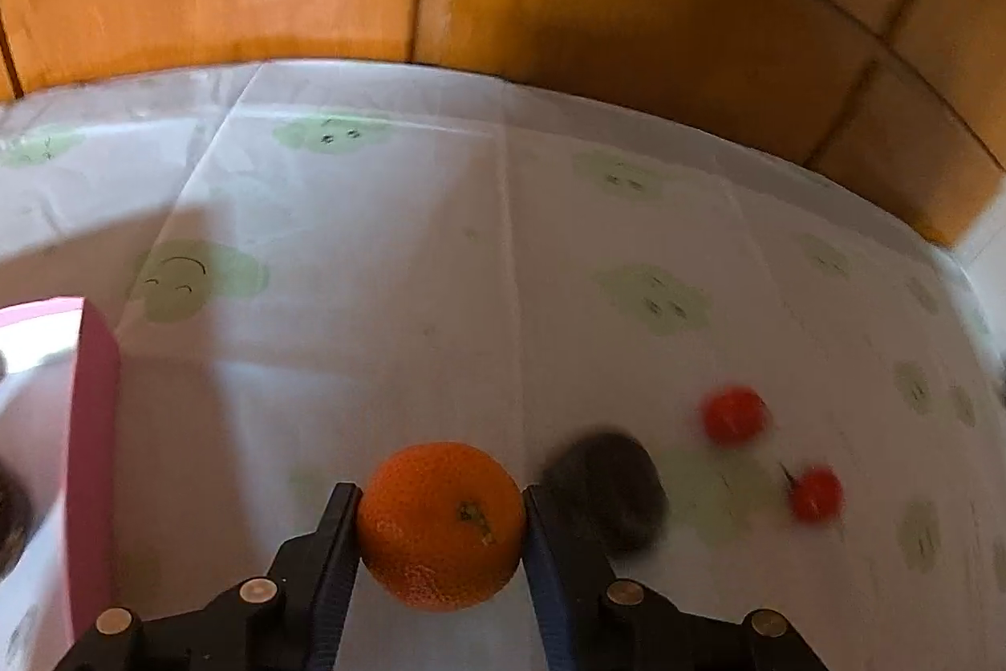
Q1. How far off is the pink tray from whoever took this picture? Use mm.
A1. Around 110 millimeters.

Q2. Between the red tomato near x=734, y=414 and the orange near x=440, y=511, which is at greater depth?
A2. The red tomato.

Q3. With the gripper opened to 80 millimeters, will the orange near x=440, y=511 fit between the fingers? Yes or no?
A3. Yes.

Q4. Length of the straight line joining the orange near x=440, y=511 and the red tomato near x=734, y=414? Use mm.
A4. Around 139 millimeters.

